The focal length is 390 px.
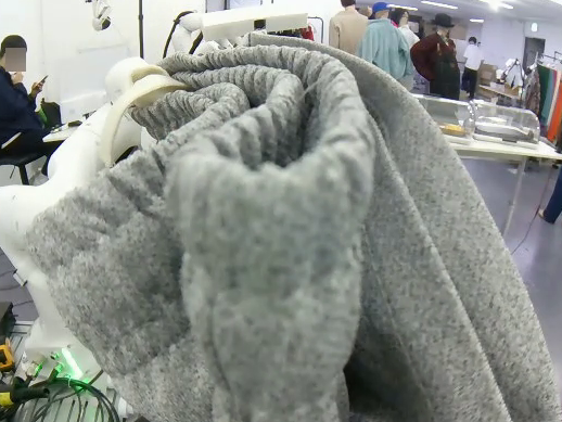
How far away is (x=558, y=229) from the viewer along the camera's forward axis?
2.730 meters

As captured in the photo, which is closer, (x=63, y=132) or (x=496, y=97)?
(x=63, y=132)

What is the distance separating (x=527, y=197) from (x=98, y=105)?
365.5 centimetres

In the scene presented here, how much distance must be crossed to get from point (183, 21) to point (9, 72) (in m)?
1.576

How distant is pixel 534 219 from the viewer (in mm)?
2864

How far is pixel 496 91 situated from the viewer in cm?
442.9

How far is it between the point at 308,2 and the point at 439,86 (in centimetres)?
183.2

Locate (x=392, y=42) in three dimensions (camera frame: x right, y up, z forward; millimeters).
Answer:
(1087, 1693, 3578)

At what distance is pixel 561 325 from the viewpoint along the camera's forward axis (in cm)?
174.5

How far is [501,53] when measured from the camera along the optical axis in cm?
492.8

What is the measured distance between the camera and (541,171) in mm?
3919

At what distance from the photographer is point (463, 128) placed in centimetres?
178.5

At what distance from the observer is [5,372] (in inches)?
25.81

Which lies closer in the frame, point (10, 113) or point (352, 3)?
point (10, 113)

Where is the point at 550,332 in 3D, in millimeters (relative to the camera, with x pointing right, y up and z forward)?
(1467, -640, 1710)

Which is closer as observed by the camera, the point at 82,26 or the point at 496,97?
the point at 82,26

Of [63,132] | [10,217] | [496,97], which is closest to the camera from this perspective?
[10,217]

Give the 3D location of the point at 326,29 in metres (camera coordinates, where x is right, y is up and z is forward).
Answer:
(0.492, 2.066, 4.135)

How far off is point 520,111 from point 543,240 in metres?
1.378

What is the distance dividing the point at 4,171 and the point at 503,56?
253.93 inches

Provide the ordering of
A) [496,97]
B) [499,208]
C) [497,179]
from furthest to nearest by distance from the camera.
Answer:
[496,97] → [497,179] → [499,208]

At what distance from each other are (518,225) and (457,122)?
156.1cm

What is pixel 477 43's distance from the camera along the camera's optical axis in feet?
15.818
